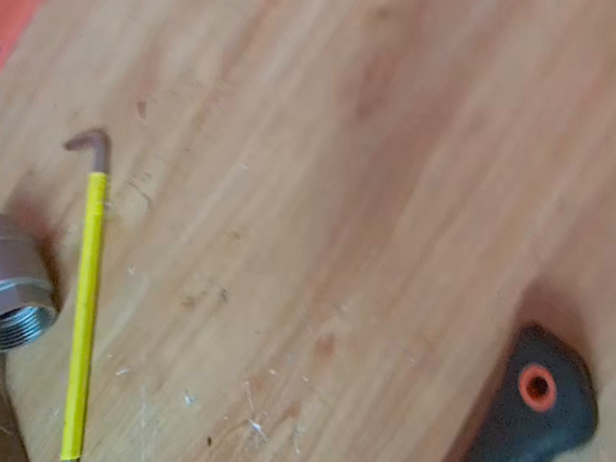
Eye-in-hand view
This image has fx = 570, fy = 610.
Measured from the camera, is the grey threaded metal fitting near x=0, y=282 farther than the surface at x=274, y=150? Yes.
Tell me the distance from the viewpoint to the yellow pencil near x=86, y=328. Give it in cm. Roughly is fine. 34 centimeters.
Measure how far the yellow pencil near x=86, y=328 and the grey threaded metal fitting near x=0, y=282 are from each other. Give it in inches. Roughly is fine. 2 inches.
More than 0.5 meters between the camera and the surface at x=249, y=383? No.
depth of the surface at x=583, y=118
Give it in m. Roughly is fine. 0.20 meters.
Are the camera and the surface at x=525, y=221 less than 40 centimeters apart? Yes.
